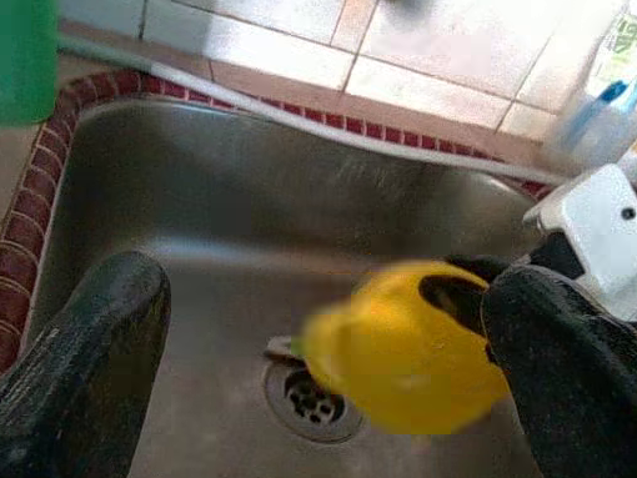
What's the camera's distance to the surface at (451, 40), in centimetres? 49.7
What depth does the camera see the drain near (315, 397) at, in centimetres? 39.8
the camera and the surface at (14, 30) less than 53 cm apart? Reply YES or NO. YES
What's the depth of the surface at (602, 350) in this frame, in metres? 0.073
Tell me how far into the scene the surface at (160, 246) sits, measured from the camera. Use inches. 16.7
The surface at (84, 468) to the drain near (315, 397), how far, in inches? 13.8
